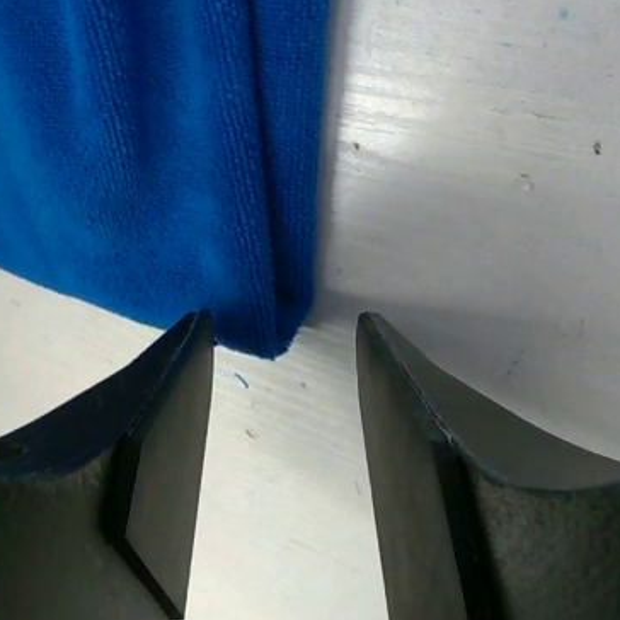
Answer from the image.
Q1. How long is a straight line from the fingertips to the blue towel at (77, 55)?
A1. 0.073 metres.

